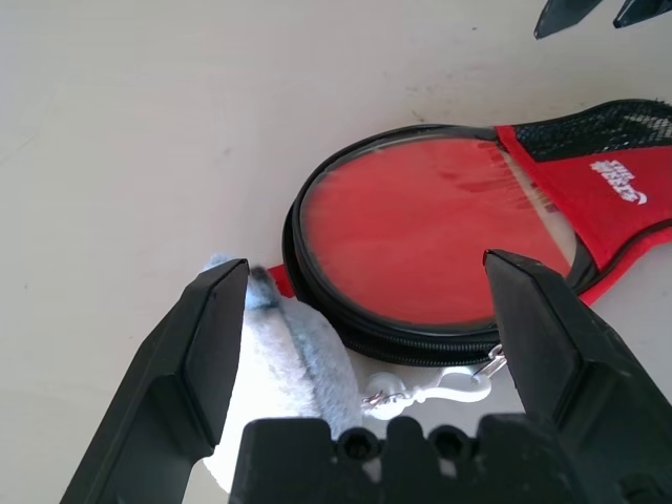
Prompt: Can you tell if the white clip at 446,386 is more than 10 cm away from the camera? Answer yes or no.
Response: yes

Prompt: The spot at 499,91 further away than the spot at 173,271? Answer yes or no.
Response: yes

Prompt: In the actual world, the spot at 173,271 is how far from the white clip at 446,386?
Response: 19.8 cm

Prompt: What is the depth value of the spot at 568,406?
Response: 7.8 cm

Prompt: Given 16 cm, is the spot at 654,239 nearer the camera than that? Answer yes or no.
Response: no

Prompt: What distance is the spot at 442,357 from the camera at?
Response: 22.0 cm

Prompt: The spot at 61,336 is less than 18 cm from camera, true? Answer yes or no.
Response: no

